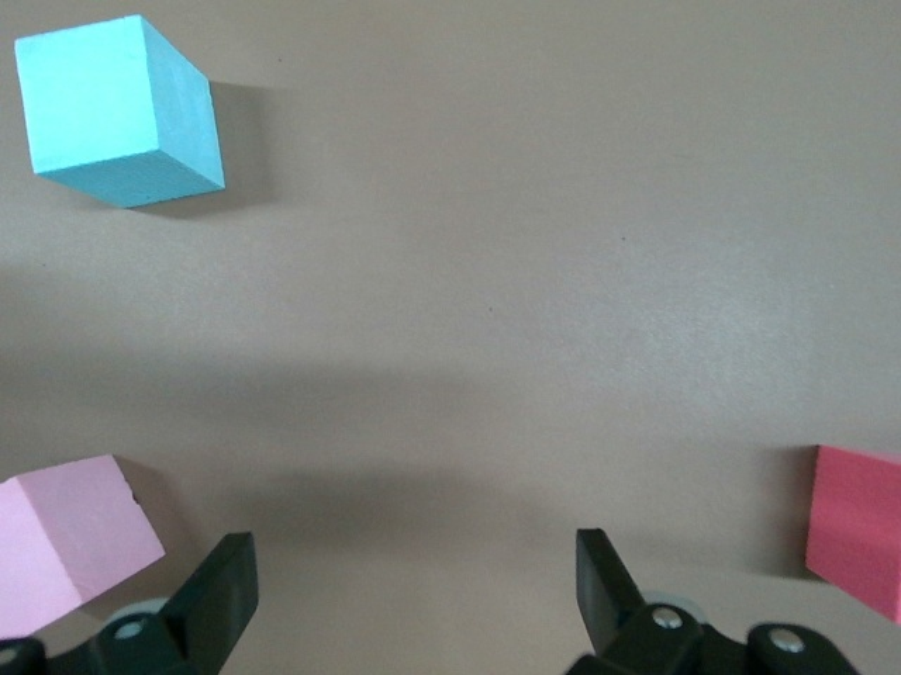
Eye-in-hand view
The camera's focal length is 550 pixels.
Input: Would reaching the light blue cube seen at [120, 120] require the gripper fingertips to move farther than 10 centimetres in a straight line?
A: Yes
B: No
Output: A
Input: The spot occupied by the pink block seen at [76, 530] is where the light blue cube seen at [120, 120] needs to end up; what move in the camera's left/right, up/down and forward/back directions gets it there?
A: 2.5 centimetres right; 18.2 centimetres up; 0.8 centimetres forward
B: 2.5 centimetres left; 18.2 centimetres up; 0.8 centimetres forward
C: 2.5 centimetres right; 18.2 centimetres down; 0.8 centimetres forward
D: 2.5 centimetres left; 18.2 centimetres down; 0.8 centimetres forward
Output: D
